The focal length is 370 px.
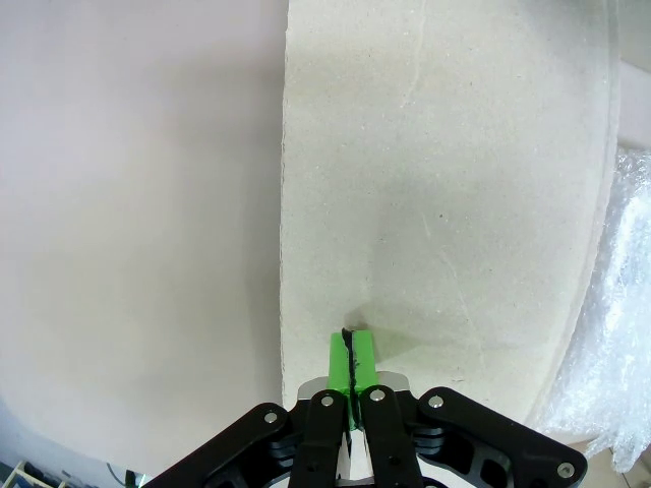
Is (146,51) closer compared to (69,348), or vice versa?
(146,51)

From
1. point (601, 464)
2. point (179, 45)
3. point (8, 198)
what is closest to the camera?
point (179, 45)

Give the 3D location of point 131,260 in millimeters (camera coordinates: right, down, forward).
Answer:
(-128, 9, 223)

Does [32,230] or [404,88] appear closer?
[404,88]

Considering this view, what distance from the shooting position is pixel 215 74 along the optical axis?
18.3cm

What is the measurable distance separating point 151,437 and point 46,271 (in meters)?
0.176

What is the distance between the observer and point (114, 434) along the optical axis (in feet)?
0.952

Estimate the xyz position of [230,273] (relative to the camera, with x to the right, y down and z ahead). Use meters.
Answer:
(-0.057, 0.016, 0.223)

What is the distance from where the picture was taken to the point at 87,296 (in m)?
0.235

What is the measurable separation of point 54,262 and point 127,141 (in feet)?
0.387

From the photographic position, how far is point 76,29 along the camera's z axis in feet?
0.559

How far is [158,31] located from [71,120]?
0.083 meters

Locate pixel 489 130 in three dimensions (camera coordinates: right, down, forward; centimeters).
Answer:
(6.9, -4.9, 13.7)

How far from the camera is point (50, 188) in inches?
8.19

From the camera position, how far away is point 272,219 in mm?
210

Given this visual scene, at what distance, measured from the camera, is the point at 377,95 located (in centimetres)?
13.9

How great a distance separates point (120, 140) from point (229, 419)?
221 mm

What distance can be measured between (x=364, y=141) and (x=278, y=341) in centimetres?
14.8

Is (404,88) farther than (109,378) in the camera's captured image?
No

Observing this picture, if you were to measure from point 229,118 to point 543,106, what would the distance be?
15.9 cm

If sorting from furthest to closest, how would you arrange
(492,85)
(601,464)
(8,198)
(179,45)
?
(601,464), (8,198), (179,45), (492,85)

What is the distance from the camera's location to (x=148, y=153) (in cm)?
19.9

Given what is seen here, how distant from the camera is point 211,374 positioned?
9.91 inches
